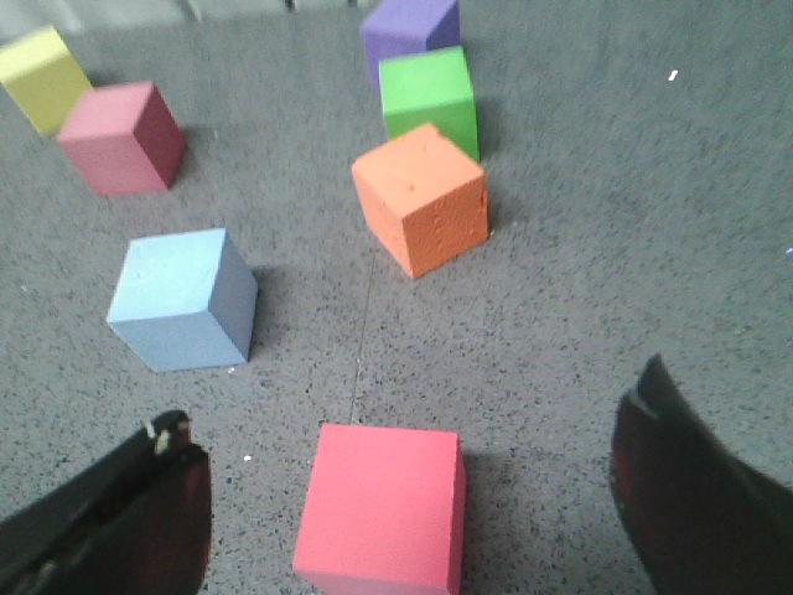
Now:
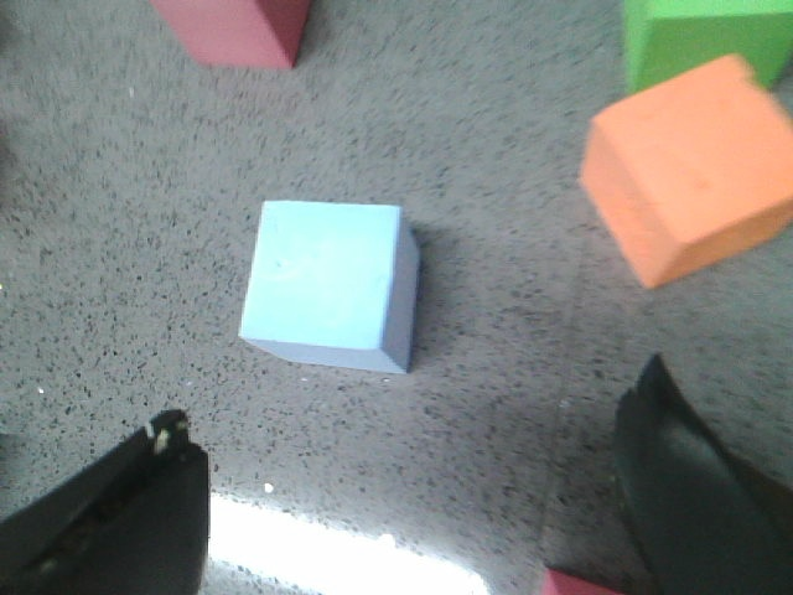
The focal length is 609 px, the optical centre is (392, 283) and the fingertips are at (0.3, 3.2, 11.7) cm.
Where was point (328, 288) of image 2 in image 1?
[173, 282]
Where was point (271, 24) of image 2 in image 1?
[149, 155]
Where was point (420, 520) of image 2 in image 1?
[255, 458]
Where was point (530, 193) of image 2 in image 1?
[335, 237]
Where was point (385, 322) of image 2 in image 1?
[213, 294]
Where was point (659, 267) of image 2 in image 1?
[405, 249]
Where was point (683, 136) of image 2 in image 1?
[400, 167]
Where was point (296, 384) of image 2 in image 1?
[161, 387]
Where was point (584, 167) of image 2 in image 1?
[365, 213]
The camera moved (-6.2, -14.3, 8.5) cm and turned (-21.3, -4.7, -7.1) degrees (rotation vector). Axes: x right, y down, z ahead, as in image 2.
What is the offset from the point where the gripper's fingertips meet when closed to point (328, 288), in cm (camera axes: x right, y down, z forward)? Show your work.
In image 1: (173, 282)
Lens distortion: small
With the camera's turn undone = (173, 282) rotated by (21.3, 4.7, 7.1) degrees = (230, 22)
Parallax in y = 22 - 288 = -266 px
Pixels from centre = 22 - 283 = -261 px
Depth = (focal length * move down - pixels from centre * move ahead) / parallax = (609 * (-14.3) - (-261) * 8.5) / (-266) = (-8708.7 - (-2218.5)) / (-266) = -6490.2 / (-266) = 24.4 cm
Right of the camera = (x - centre x) * depth / focal length = (328 - 392) * 24.4 / 609 = -2.6 cm
Down from the camera = (y - centre y) * depth / focal length = (288 - 283) * 24.4 / 609 = 0.2 cm
Offset = (right, down, depth) - fingertips = (-2.6, 0.2, 24.4) - (0.3, 3.2, 11.7) = (-2.9, -3.0, 12.7) cm
If I closed now, would that point be between the fingertips? no
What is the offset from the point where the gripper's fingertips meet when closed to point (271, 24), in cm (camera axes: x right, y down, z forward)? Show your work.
In image 1: (149, 155)
Lens distortion: small
With the camera's turn undone = (149, 155) rotated by (21.3, 4.7, 7.1) degrees = (204, -139)
Parallax in y = -139 - 24 = -163 px
Pixels from centre = -139 - 283 = -422 px
Depth = (focal length * move down - pixels from centre * move ahead) / parallax = (609 * (-14.3) - (-422) * 8.5) / (-163) = (-8708.7 - (-3587)) / (-163) = -5121.7 / (-163) = 31.4 cm
Right of the camera ≈ -6.2 cm
Down from the camera ≈ -13.2 cm
Offset = (right, down, depth) - fingertips = (-6.2, -13.2, 31.4) - (0.3, 3.2, 11.7) = (-6.5, -16.4, 19.7) cm
If I closed now, would that point be between the fingertips? no
